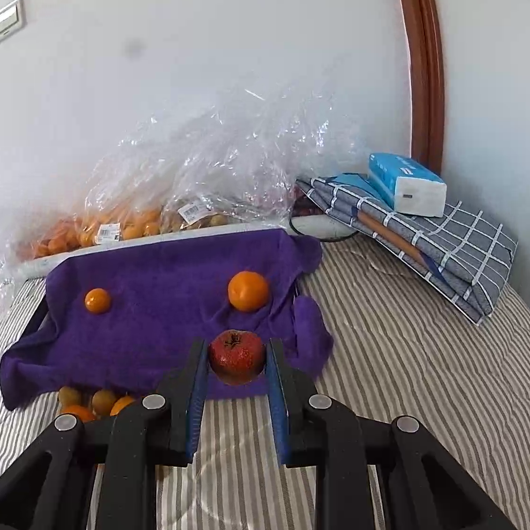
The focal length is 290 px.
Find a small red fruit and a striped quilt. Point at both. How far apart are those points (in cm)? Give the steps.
Small red fruit: at (237, 352), depth: about 10.8 cm
Striped quilt: at (384, 335), depth: about 26.0 cm
Offset in the image plane: about 15.2 cm
Depth offset = 26.0 - 10.8 = 15.2 cm
Distance = sqrt(offset in the image plane^2 + depth offset^2) = sqrt(15.2^2 + 15.2^2) = 21.5 cm
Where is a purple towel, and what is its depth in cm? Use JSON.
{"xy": [166, 288], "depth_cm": 35.2}
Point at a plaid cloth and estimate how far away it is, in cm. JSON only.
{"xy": [471, 250], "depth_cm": 29.8}
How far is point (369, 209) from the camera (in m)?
0.324
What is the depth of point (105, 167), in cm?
46.2
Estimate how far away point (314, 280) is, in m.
0.341
